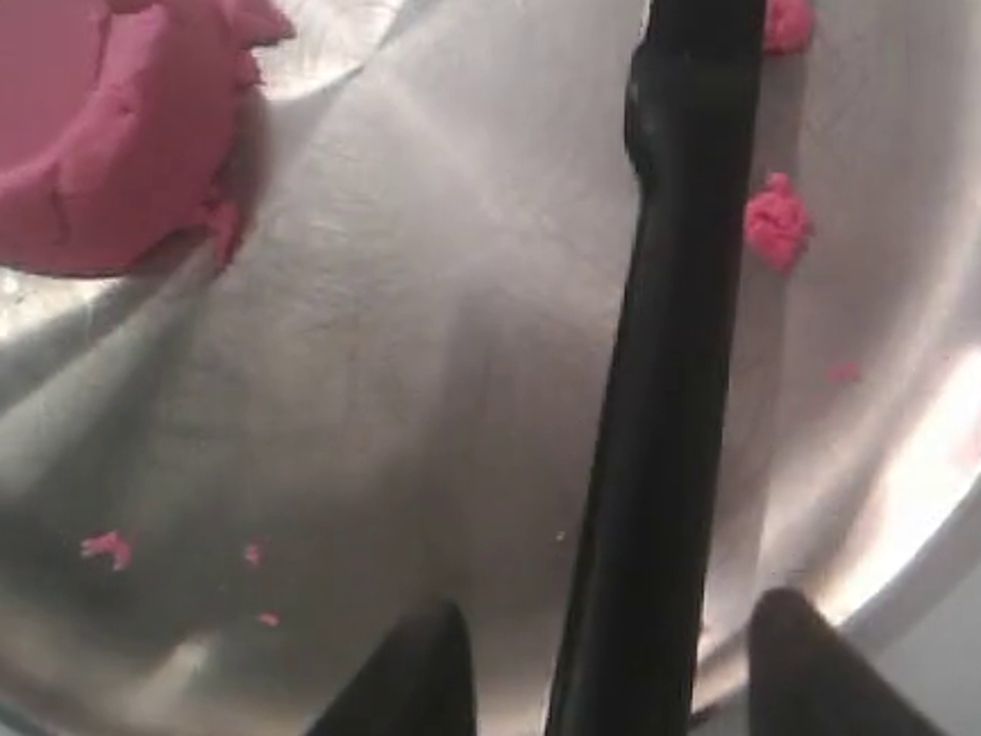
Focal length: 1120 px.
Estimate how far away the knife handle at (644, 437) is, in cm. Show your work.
Physical size ~ 1.7 cm
Edge pixels: (599, 431), (721, 447)
Size in pixels = sqrt((721 - 599)**2 + (447 - 431)**2) = 123 px
Distance from the camera = focal length * physical size / size in pixels = 1120 * 1.7 / 123 = 15.5 cm
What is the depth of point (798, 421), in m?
0.191
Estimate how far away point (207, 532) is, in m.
0.199
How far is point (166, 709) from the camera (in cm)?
19.6
